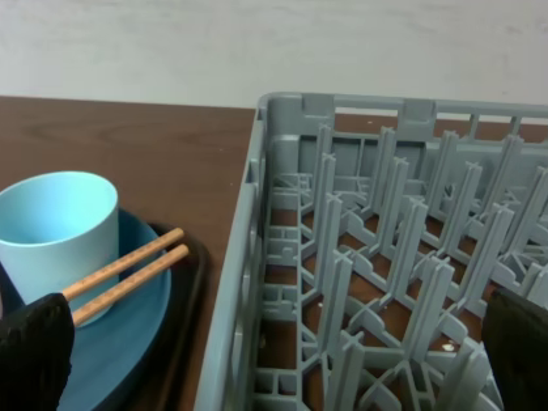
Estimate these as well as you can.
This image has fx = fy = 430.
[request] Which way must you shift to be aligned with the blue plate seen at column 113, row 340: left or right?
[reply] left
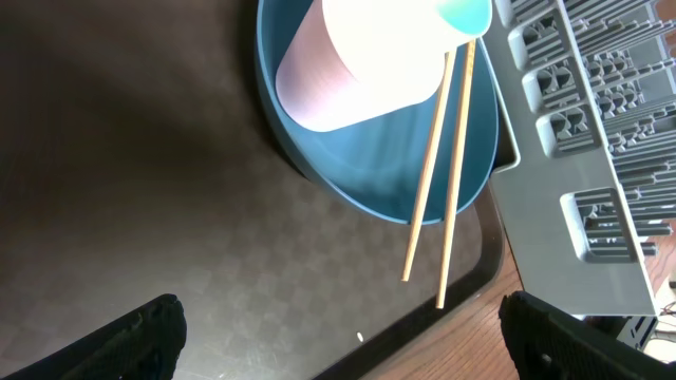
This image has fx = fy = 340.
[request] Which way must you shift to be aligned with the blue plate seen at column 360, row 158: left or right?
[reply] right
